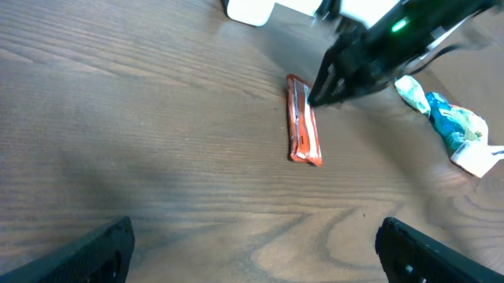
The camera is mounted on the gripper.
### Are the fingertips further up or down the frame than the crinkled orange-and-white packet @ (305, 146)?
down

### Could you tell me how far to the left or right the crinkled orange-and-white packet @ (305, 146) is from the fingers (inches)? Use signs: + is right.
+2.8

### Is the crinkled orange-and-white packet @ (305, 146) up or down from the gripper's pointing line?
down

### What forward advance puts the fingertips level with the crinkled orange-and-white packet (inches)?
9.4

